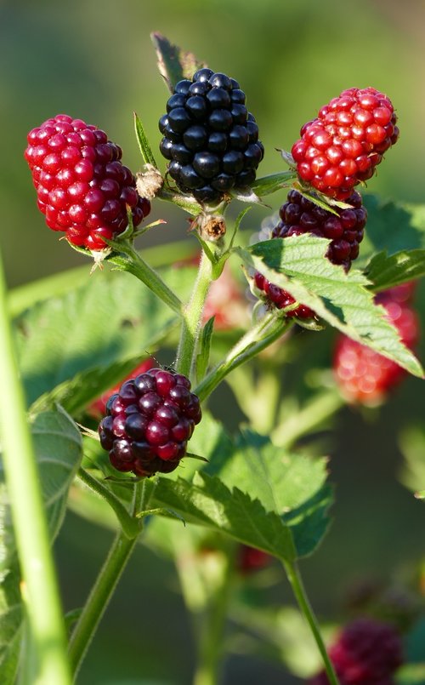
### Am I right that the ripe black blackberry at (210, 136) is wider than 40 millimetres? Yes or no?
No

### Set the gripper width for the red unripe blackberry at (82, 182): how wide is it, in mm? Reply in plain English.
16 millimetres or so.

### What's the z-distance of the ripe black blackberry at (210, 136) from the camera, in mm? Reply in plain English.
210 millimetres from the camera.

